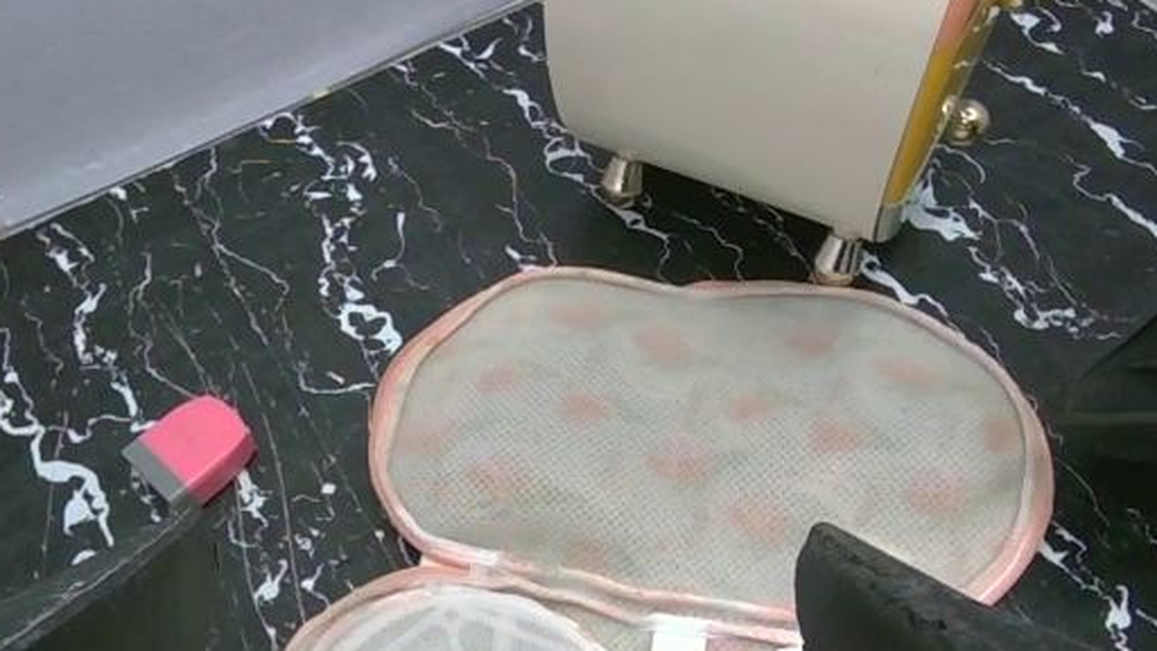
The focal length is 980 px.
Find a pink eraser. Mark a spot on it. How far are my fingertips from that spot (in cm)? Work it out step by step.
Where the fingertips would meet: at (500, 551), depth ≈ 14.9 cm
Pink eraser: at (188, 453), depth ≈ 46.3 cm
Ahead = object depth − fingertip depth = 46.3 − 14.9 = 31.4 cm
Right of the fingertips ≈ -15.2 cm
Down from the fingertips ≈ -0.6 cm
Distance = √(ahead² + right² + down²) = √(31.4² + (-15.2)² + (-0.6)²) = 34.9 cm
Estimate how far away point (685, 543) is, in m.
0.436
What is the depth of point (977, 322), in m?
0.501
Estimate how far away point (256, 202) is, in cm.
57.1
